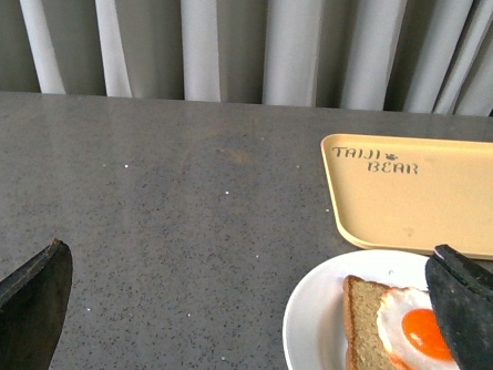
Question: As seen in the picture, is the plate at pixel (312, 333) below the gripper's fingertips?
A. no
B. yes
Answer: B.

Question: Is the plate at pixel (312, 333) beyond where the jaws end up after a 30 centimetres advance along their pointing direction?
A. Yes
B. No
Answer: B.

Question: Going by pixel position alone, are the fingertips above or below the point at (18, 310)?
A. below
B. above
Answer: B.

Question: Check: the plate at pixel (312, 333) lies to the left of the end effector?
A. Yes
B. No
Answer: B.

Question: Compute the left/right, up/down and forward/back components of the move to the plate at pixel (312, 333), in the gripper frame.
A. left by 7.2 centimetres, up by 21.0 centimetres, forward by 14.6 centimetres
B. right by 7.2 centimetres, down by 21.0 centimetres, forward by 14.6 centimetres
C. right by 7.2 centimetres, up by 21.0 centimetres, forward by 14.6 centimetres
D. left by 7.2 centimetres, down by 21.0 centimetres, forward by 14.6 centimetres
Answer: B.

